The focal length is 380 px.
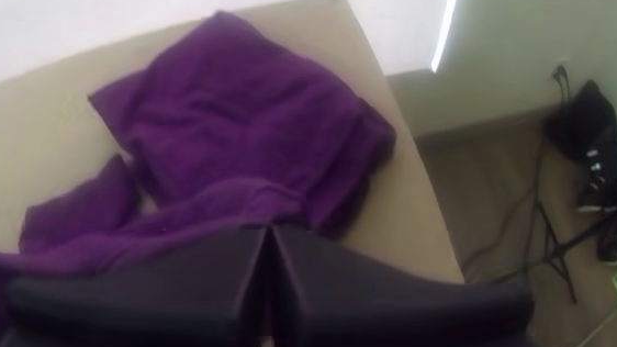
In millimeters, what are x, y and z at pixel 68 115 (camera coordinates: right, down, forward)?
(-333, -74, 446)

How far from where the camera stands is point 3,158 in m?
0.42

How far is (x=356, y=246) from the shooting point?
1.173 ft

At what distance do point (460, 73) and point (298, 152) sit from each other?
0.82 metres

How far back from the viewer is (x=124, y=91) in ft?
1.31

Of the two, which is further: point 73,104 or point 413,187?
point 73,104

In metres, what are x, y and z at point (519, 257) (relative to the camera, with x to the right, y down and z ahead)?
(0.733, 0.306, 1.140)

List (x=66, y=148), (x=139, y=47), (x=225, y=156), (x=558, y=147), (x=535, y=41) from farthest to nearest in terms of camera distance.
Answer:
1. (x=558, y=147)
2. (x=535, y=41)
3. (x=139, y=47)
4. (x=66, y=148)
5. (x=225, y=156)

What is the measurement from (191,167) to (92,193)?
142mm

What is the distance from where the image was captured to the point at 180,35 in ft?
1.65

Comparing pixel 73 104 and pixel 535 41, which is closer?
pixel 73 104

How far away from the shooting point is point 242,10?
1.705 ft

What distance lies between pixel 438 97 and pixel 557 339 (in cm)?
94.5

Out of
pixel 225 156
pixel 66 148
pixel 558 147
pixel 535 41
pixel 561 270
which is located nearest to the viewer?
pixel 225 156

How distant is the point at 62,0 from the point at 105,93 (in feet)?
1.07

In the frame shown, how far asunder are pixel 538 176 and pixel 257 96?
129.3cm

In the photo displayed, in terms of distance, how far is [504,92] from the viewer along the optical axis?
1.13 meters

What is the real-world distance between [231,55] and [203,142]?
0.12 m

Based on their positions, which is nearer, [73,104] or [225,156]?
[225,156]

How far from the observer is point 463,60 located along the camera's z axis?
0.94m

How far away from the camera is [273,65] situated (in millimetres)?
400

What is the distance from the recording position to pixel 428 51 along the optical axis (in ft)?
2.92

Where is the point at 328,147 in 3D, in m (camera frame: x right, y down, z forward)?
(0.019, -0.024, 0.349)
